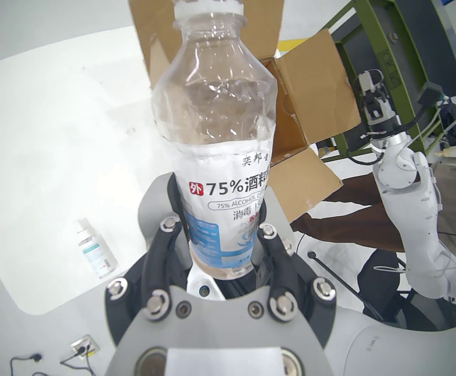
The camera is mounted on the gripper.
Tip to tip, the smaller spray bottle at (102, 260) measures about 14.6 centimetres.
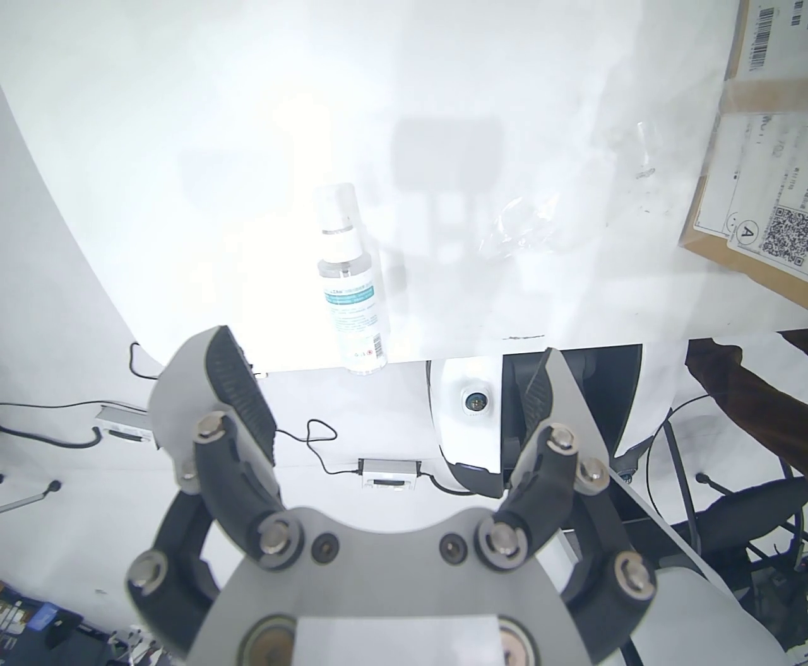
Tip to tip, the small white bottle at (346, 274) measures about 14.0 centimetres.
